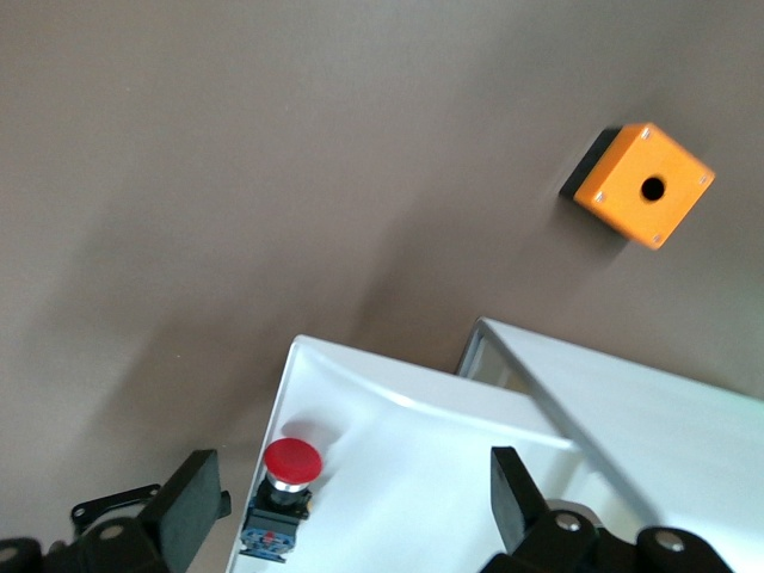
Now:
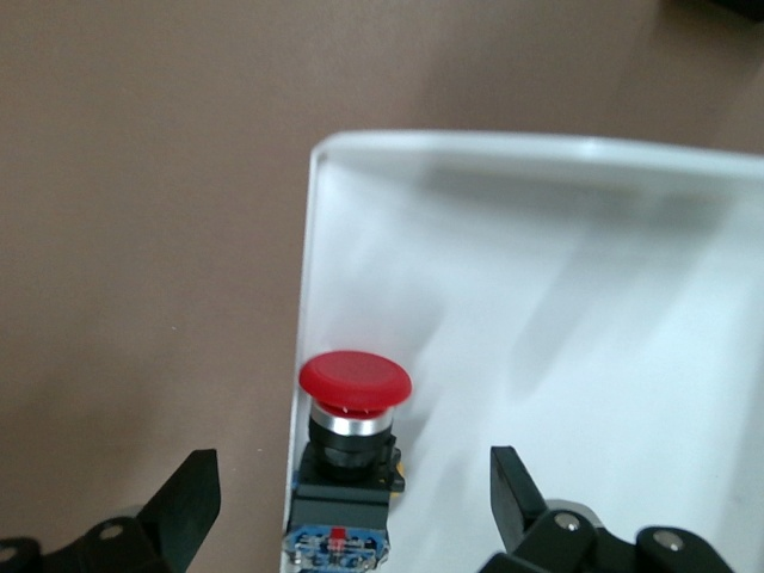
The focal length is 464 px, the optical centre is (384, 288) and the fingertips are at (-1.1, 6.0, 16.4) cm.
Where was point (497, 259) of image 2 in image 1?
[383, 404]
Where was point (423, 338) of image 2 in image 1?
[335, 437]
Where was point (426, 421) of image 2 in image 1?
[330, 479]
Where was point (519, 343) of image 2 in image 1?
[389, 446]
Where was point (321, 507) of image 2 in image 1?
[263, 521]
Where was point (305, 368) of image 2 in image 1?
[267, 449]
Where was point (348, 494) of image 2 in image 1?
[278, 517]
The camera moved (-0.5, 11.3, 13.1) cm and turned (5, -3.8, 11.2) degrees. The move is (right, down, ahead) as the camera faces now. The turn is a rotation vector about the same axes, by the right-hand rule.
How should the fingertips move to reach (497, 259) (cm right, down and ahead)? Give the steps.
Match in image 1: (383, 404)
Lens distortion: small
Without the rotation = (383, 404) rotated by (-5, 3.8, -11.2) degrees = (441, 443)
Shift in y = 443 - 259 = 184 px
Pixels from centre = 443 - 288 = 155 px
Depth = (focal length * move down - pixels from centre * move ahead) / shift = (464 * 11.3 - 155 * 13.1) / 184 = (5243.2 - 2030.5) / 184 = 3212.7 / 184 = 17.5 cm
Right of the camera = (x - centre x) * depth / focal length = (497 - 384) * 17.5 / 464 = 4.3 cm
Down from the camera = (y - centre y) * depth / focal length = (259 - 288) * 17.5 / 464 = -1.1 cm
From the fingertips = (right, down, depth) - fingertips = (4.3, -1.1, 17.5) - (-1.1, 6.0, 16.4) = (5.4, -7.1, 1.1) cm
Would closing now pinch that exact spot? no
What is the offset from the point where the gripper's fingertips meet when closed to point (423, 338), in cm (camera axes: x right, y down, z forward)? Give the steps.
Match in image 1: (335, 437)
Lens distortion: small
Without the rotation = (335, 437) rotated by (-5, 3.8, -11.2) degrees = (399, 486)
Shift in y = 486 - 338 = 148 px
Pixels from centre = 486 - 288 = 198 px
Depth = (focal length * move down - pixels from centre * move ahead) / shift = (464 * 11.3 - 198 * 13.1) / 148 = (5243.2 - 2593.8) / 148 = 2649.4 / 148 = 17.9 cm
Right of the camera = (x - centre x) * depth / focal length = (423 - 384) * 17.9 / 464 = 1.5 cm
Down from the camera = (y - centre y) * depth / focal length = (338 - 288) * 17.9 / 464 = 1.9 cm
From the fingertips = (right, down, depth) - fingertips = (1.5, 1.9, 17.9) - (-1.1, 6.0, 16.4) = (2.6, -4.1, 1.5) cm
Would closing now pinch that exact spot? no
